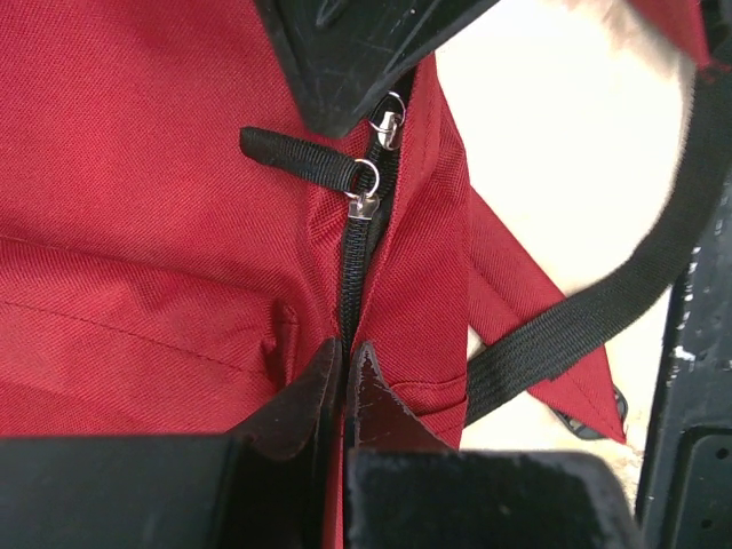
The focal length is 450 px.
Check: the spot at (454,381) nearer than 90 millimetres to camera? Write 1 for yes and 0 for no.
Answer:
0
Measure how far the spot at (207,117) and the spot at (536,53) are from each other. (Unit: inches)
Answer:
Roughly 5.6 inches.
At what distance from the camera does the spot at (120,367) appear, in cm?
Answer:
Roughly 15.7 centimetres.
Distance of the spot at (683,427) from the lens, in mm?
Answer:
Roughly 226 millimetres.
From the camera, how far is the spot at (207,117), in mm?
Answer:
Roughly 169 millimetres.
